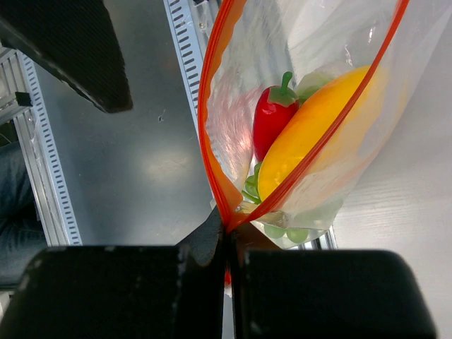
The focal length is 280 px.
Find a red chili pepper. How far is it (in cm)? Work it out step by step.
Location: (277, 106)
Edge pixels: (257, 104), (286, 124)
Apparent size = sqrt((286 - 257)^2 + (124 - 104)^2) = 35 px
Actual size: about 3.0 cm
Distance from the camera = focal length * actual size / apparent size = 280 * 3.0 / 35 = 24.0 cm
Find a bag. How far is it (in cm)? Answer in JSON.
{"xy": [382, 39], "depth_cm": 30.2}
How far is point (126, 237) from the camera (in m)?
0.522
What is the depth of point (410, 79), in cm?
29.7
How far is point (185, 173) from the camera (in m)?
0.442
